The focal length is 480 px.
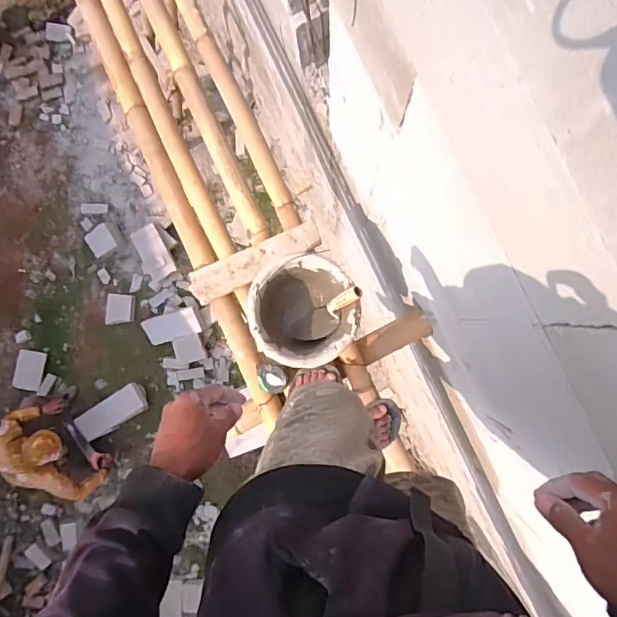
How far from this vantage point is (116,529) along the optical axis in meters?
0.381

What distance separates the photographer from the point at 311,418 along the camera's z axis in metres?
0.715

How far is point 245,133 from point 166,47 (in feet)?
1.007

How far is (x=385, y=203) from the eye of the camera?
1113 millimetres

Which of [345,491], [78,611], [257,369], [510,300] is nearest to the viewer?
[78,611]

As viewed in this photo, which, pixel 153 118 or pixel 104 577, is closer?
pixel 104 577

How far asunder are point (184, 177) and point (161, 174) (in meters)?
0.076

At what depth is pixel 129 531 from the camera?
14.98 inches

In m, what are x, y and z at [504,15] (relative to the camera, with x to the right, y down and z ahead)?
(0.148, -0.221, 0.363)

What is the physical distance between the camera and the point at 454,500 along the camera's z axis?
28.82 inches

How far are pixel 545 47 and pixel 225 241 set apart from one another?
1021 millimetres

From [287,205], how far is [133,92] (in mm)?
506

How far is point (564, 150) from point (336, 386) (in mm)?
518

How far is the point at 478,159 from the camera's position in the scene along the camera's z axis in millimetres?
533

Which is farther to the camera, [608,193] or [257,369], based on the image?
[257,369]

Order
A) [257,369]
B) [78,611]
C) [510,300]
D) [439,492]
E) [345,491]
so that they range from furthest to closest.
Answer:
[257,369] > [439,492] > [510,300] > [345,491] > [78,611]

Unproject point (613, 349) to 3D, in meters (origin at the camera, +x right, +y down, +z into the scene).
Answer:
(0.277, 0.037, 0.438)

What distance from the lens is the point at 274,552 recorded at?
374 millimetres

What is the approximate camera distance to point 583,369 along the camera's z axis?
516mm

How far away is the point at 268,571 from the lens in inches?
14.33

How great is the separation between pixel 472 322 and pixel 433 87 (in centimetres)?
43.8

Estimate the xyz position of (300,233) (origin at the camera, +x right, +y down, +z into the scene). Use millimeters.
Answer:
(-21, -191, 1221)

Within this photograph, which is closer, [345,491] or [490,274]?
[345,491]
